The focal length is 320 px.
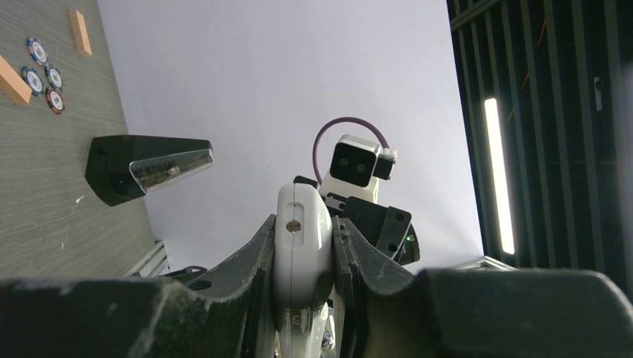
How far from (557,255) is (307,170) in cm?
217.3

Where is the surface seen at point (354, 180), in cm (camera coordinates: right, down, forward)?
(3.8, 0.0, 31.9)

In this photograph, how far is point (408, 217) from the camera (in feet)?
0.92

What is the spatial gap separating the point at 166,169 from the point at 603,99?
7.781 ft

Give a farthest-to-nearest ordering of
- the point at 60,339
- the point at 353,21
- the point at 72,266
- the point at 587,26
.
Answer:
the point at 587,26
the point at 353,21
the point at 72,266
the point at 60,339

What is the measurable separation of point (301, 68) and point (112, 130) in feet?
1.56

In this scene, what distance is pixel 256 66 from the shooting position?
839 mm

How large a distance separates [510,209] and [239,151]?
2.36 meters

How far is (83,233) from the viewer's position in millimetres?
487

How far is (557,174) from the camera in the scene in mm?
2153

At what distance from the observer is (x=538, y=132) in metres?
2.13

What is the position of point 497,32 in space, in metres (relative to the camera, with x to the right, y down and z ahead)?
(1.334, -1.086, 2.351)

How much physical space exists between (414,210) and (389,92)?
13.98 inches

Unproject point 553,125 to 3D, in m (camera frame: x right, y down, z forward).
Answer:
(1.589, -0.363, 2.139)

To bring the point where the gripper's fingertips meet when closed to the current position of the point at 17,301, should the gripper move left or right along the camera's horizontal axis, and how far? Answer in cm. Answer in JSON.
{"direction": "left", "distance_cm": 2.6}

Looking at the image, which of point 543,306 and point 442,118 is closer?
point 543,306

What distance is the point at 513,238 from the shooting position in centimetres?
254.9

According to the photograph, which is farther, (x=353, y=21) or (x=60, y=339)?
(x=353, y=21)

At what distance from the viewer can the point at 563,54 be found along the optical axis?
1.98 meters

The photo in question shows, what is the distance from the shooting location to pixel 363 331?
0.07m

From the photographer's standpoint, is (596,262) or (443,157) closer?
(443,157)

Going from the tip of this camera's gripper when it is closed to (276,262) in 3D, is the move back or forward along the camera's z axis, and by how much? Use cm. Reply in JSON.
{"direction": "back", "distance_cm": 4.7}

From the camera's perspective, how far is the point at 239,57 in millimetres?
830

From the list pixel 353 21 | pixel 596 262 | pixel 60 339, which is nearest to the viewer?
pixel 60 339

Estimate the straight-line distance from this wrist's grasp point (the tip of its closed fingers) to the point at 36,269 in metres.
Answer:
0.40

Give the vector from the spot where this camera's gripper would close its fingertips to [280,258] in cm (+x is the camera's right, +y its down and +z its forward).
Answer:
(-0.8, 0.7, -4.7)

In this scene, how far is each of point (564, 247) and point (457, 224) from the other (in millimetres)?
1736
